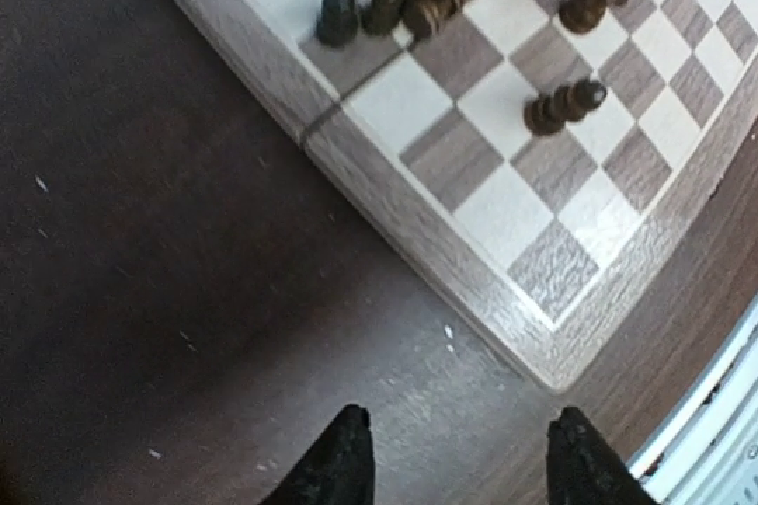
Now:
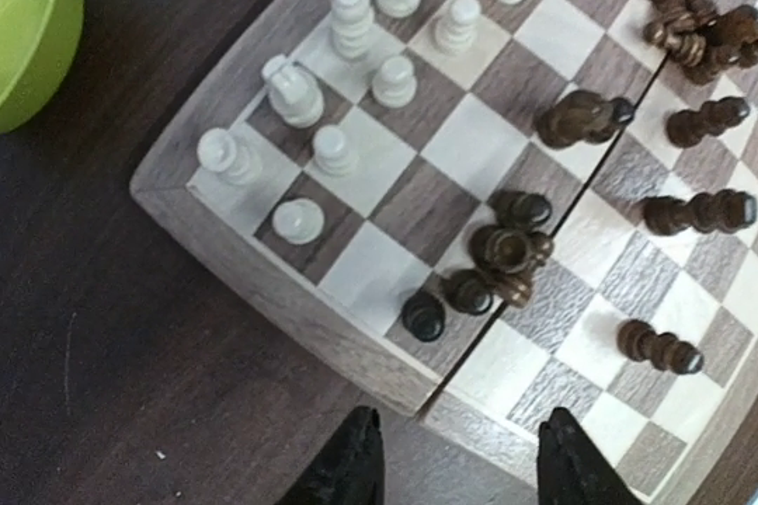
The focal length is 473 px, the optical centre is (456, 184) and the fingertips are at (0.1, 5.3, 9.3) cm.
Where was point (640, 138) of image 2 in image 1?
out of view
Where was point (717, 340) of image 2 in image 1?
[633, 157]
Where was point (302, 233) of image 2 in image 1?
out of view
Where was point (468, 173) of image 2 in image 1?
out of view
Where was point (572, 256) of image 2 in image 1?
[485, 22]
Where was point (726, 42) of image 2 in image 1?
out of view
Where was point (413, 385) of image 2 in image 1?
[310, 95]
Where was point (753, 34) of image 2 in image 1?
out of view
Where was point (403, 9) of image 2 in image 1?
out of view
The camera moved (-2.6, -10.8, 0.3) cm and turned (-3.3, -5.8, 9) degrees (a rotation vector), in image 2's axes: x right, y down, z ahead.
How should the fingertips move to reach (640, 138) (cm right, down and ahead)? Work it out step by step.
Match in image 1: out of view, so can't triangulate
Depth ≈ 18.7 cm
Right of the camera ≈ 7.7 cm
Down from the camera ≈ -1.9 cm
Offset = (right, down, depth) − fingertips = (7.7, -1.9, 18.7) − (0.1, 5.3, 9.3) = (7.6, -7.2, 9.4) cm
If I closed now, would that point be between the fingertips? no
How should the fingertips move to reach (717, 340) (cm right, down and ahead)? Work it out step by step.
Match in image 1: (633, 157)
Lens distortion: too large to triangulate
Depth ≈ 18.6 cm
Right of the camera ≈ 12.0 cm
Down from the camera ≈ 7.1 cm
Offset = (right, down, depth) − fingertips = (12.0, 7.1, 18.6) − (0.1, 5.3, 9.3) = (11.9, 1.8, 9.3) cm
If I closed now, would that point be between the fingertips? no
